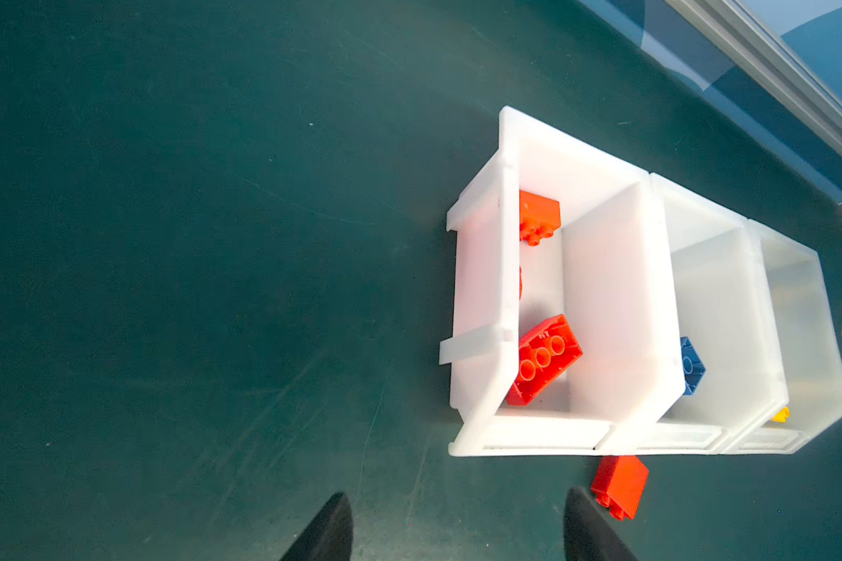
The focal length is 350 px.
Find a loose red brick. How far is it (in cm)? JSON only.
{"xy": [620, 484], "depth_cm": 25.6}
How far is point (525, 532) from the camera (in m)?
0.232
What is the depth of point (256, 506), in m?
0.174
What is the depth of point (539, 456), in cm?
24.8
